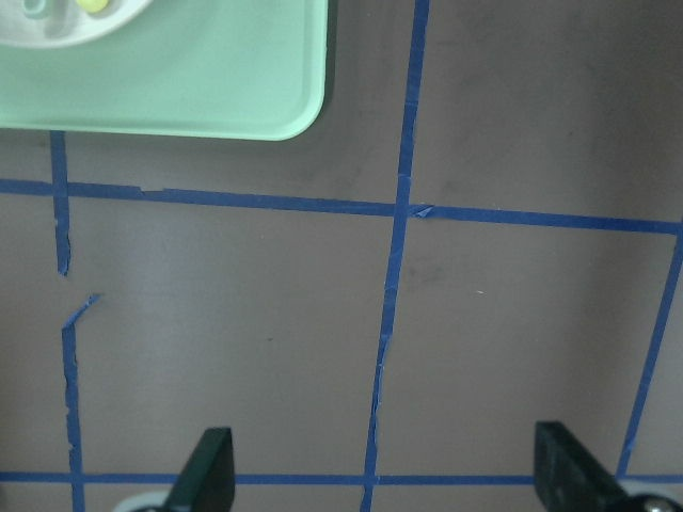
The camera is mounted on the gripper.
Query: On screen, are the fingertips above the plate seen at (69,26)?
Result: No.
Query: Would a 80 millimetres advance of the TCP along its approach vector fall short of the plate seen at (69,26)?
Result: Yes.
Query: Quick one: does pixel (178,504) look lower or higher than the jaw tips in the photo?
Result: Lower.
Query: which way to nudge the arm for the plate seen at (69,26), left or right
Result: Left.
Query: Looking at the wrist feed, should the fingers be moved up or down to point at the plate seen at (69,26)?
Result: Up.
